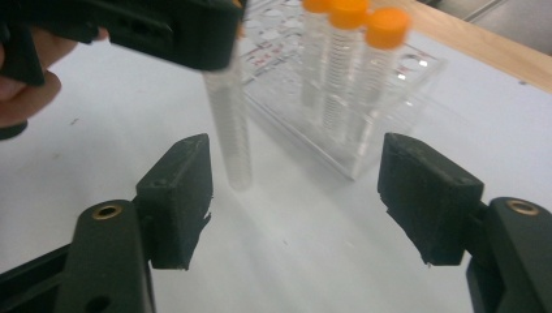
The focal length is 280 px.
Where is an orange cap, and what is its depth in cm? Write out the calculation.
Pixel: (388, 25)
Opposite edges: (367, 28), (408, 28)
Span in pixels = 408 − 367 = 41 px
Actual span ≈ 1.8 cm
Depth = focal length × actual span / span in pixels = 280 × 1.8 / 41 = 12.3 cm
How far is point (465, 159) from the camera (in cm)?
23.1
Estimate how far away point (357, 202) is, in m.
0.21
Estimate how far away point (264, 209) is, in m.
0.21
